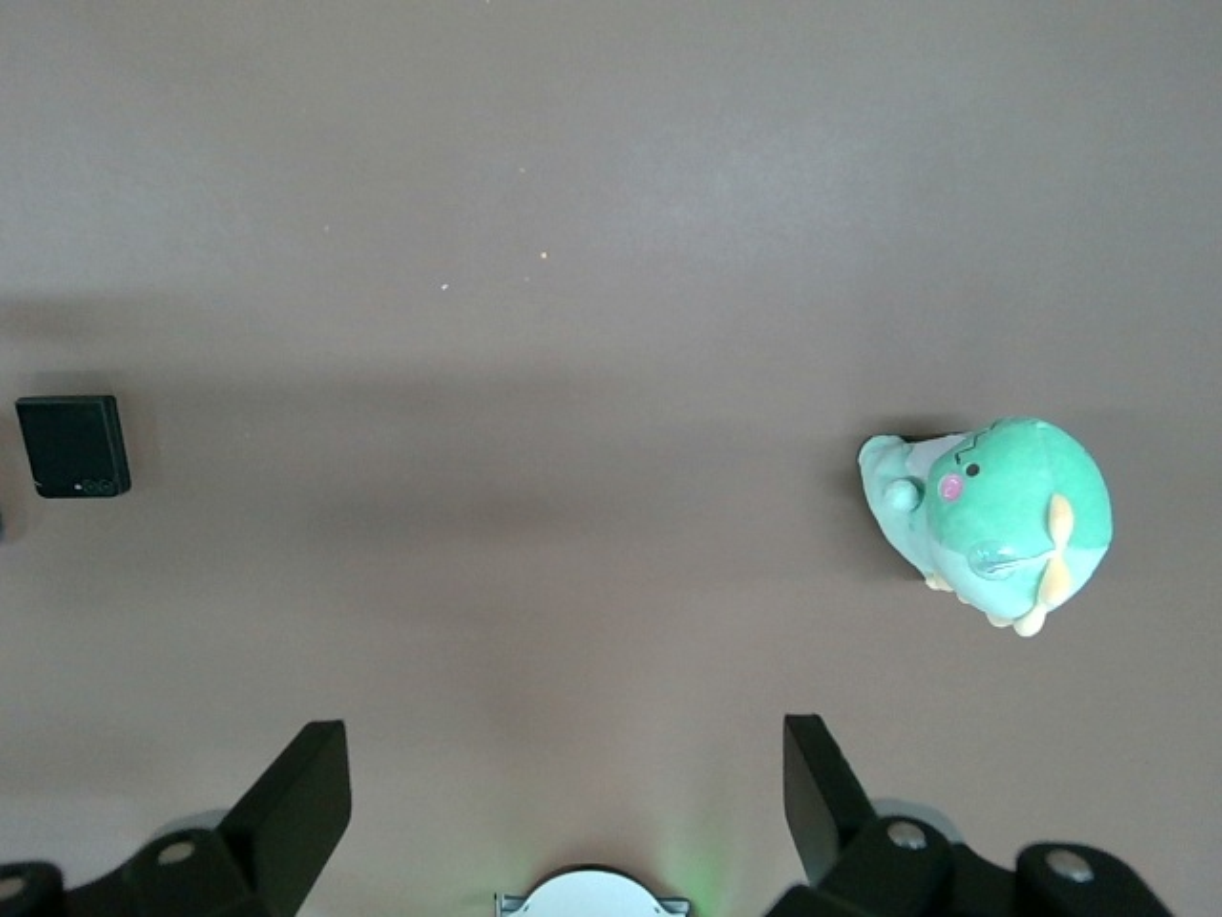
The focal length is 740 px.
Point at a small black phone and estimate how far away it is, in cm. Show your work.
Position in the image: (73, 444)
Opposite edges: (64, 396), (83, 497)
Apparent size = √((83 − 64)² + (497 − 396)²) = 103 px
Real size ≈ 8.4 cm
Distance from the camera = focal length × real size / apparent size = 740 × 8.4 / 103 = 60.3 cm
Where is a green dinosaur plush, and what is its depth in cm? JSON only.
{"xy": [991, 520], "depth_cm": 42.9}
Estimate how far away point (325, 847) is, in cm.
13.8
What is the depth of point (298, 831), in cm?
12.6
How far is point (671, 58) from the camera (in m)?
0.52
